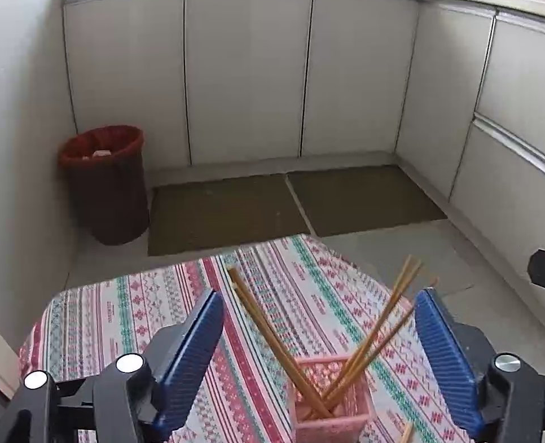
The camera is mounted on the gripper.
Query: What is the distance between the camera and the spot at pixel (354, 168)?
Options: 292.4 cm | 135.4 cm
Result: 135.4 cm
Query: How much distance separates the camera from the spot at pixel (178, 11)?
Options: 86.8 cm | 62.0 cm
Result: 86.8 cm
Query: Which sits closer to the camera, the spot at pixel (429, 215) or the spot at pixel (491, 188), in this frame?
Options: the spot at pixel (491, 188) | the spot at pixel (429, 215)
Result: the spot at pixel (491, 188)
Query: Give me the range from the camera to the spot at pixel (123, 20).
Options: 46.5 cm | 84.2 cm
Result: 84.2 cm
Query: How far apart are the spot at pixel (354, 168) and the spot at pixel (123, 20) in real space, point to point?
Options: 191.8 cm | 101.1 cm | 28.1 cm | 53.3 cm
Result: 101.1 cm
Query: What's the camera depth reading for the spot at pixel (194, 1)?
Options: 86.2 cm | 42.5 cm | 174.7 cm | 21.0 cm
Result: 86.2 cm
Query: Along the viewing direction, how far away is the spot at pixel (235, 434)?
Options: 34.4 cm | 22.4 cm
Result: 34.4 cm
